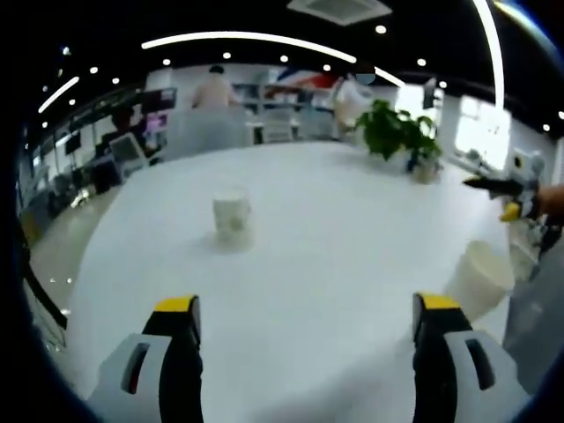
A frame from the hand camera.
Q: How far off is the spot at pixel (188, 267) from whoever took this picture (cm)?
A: Close to 23.2 cm.
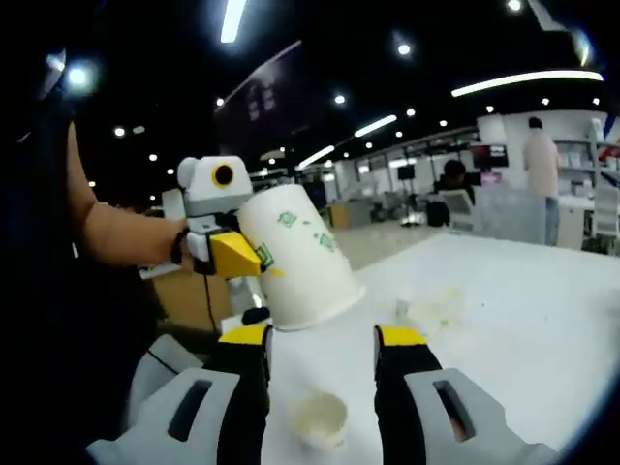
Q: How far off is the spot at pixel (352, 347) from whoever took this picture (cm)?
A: Close to 40.0 cm.
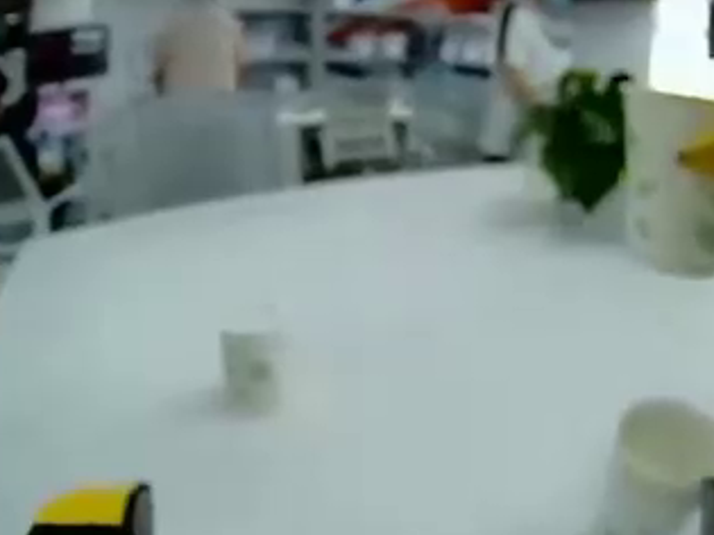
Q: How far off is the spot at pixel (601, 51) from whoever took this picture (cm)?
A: Close to 570.5 cm.
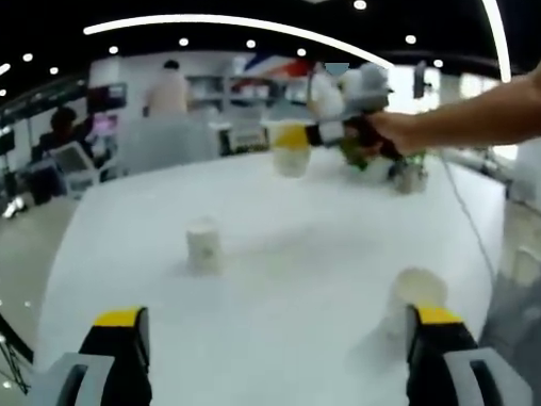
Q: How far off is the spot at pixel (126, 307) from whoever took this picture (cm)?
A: Close to 28.2 cm.
